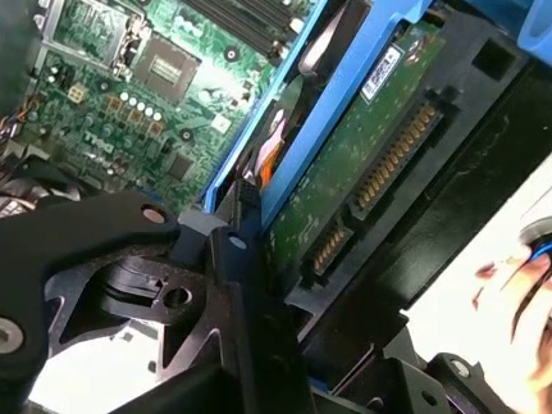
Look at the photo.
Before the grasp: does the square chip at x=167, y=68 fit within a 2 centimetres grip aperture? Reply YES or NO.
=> NO.
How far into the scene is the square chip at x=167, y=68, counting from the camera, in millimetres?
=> Measured from the camera, the square chip at x=167, y=68 is 391 millimetres away.
